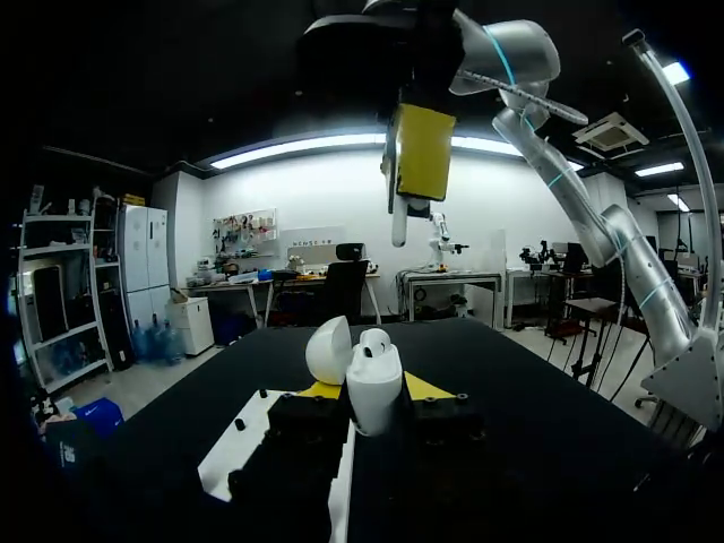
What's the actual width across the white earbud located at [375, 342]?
0.016 metres.
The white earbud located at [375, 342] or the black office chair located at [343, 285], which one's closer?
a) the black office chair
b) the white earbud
b
